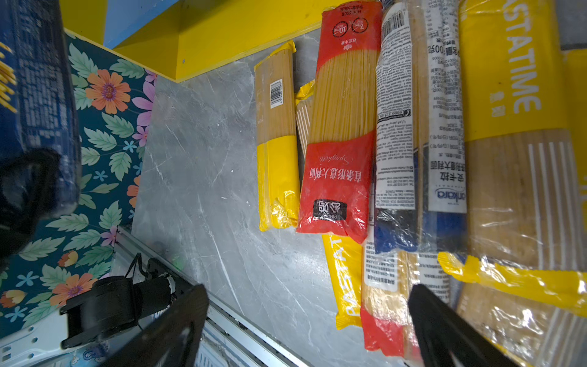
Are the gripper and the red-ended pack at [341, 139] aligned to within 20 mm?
no

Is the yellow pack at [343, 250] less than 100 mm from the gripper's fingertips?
no

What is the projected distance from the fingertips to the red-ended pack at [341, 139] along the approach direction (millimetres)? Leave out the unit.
169

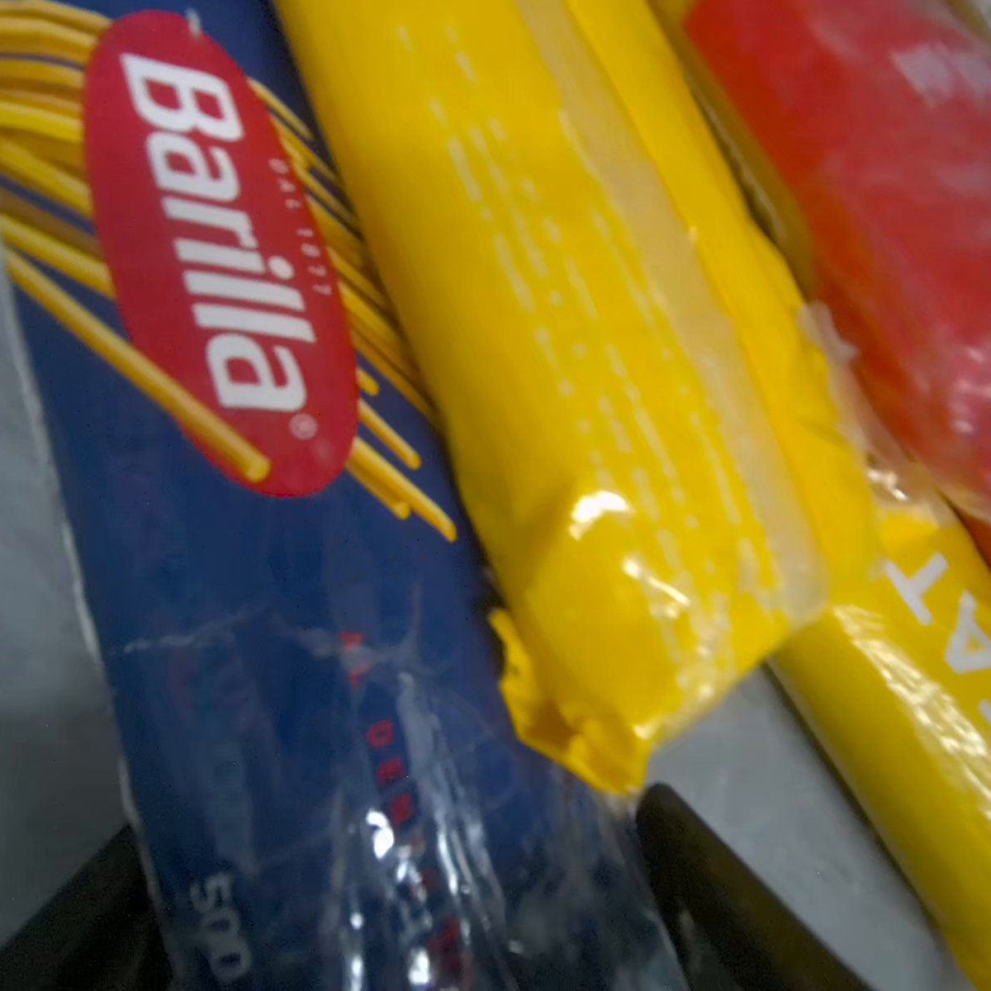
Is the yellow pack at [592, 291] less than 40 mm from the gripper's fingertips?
no

